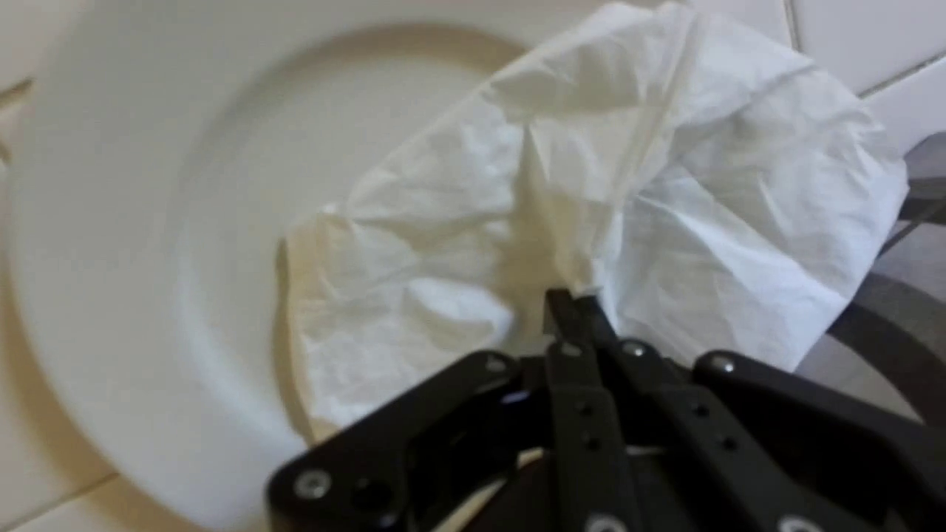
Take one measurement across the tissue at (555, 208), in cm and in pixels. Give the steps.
True size ≈ 18.9 cm
Opposite edges: (288, 249), (900, 157)
Size in the image = √((900 − 288)² + (249 − 157)²) = 619 px
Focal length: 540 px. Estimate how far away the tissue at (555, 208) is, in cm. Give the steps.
Distance from the camera = focal length × true size / size in the image = 540 × 18.9 / 619 = 16.5 cm
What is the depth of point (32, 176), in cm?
14.4
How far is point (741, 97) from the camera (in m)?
0.16
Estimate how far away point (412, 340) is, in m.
0.17
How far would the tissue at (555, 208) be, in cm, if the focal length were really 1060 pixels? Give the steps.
Distance from the camera = focal length × true size / size in the image = 1060 × 18.9 / 619 = 32.4 cm
